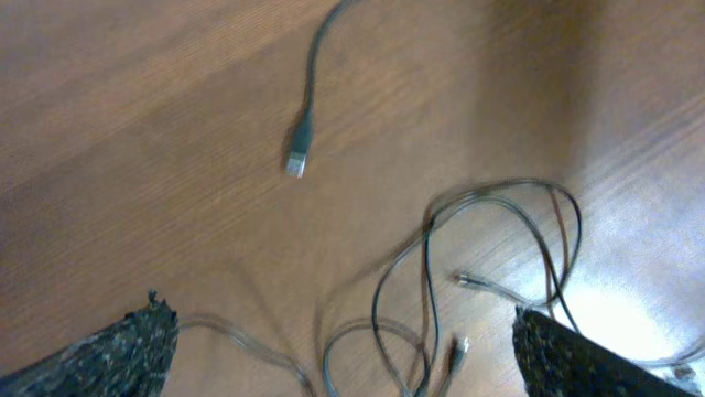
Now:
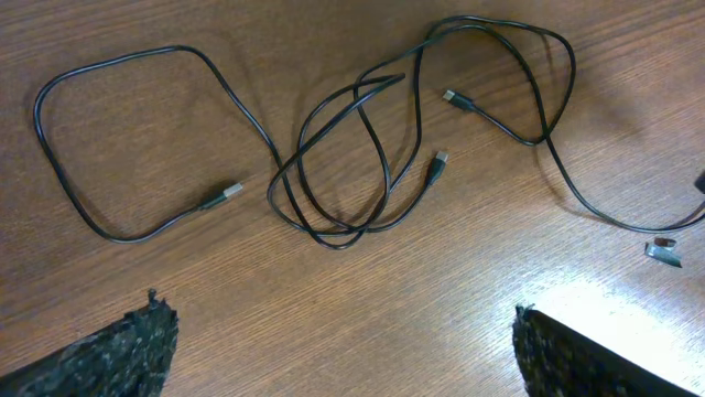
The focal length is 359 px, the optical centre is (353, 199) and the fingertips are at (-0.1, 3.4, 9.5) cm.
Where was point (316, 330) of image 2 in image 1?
out of view
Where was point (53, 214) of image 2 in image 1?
out of view
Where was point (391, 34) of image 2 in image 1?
[396, 227]
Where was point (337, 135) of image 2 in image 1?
[359, 348]
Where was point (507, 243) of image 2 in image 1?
out of view
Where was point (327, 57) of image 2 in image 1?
[337, 267]
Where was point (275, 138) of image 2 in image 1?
[302, 362]
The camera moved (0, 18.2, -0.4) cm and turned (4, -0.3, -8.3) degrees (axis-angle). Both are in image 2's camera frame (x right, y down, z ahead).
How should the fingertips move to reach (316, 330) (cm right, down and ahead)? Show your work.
Match in image 1: out of view, so can't triangulate
Depth by eye: about 25.3 cm
Right of the camera = (x - centre x) * depth / focal length = (316 - 353) * 25.3 / 359 = -2.6 cm
Down from the camera = (y - centre y) * depth / focal length = (330 - 199) * 25.3 / 359 = 9.2 cm
Offset = (right, down, depth) - fingertips = (-2.6, 9.2, 25.3) - (-0.1, 3.4, 9.5) = (-2.5, 5.8, 15.8) cm
Between the fingers? no
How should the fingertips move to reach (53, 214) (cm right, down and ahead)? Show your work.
Match in image 1: out of view, so can't triangulate
Depth by eye: about 23.6 cm
Right of the camera: about -20.0 cm
Down from the camera: about 1.0 cm
Offset = (right, down, depth) - fingertips = (-20.0, 1.0, 23.6) - (-0.1, 3.4, 9.5) = (-19.9, -2.4, 14.1) cm
Between the fingers? no
